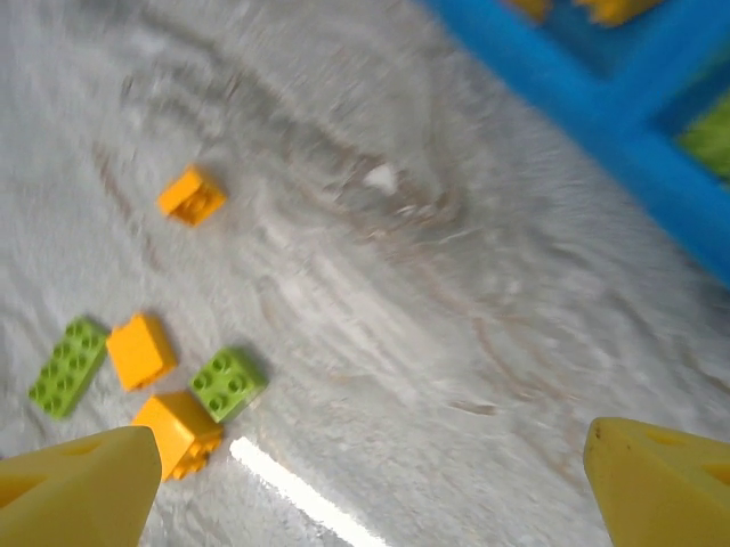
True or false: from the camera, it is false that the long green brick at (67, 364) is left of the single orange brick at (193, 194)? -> false
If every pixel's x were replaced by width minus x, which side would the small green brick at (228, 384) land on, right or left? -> right
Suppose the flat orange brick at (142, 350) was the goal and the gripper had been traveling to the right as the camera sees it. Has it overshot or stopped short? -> overshot
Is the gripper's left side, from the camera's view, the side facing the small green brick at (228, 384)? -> yes
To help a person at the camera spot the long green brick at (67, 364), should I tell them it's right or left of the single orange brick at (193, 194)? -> left
